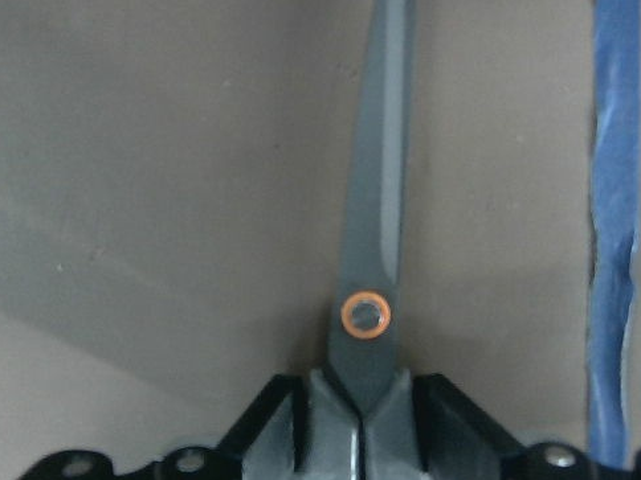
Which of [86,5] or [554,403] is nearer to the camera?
[86,5]

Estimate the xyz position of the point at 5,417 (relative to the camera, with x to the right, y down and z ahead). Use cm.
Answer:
(-7.6, 4.3, 14.9)

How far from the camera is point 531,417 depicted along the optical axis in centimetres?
15.0

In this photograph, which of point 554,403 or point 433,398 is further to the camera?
point 554,403

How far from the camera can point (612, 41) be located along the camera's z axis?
0.13 metres

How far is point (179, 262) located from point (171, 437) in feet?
0.14

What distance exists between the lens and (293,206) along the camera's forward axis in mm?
139

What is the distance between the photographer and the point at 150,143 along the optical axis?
0.14 m

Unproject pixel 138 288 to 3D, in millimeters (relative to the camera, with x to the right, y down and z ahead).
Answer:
(-42, 11, 142)

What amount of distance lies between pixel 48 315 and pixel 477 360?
0.10 meters

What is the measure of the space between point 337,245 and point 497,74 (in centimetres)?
5.0

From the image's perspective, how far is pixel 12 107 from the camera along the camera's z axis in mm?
133

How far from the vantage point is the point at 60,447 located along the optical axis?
0.494 ft

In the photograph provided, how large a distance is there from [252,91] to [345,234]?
0.04 meters

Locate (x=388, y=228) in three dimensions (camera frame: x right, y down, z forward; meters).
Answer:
(0.015, -0.003, 0.137)

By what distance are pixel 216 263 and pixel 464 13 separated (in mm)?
76

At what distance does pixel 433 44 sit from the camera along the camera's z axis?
5.18 inches

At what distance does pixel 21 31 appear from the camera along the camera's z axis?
0.13 m

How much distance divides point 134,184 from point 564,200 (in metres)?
0.10

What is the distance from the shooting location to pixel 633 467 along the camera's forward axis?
10.3 centimetres
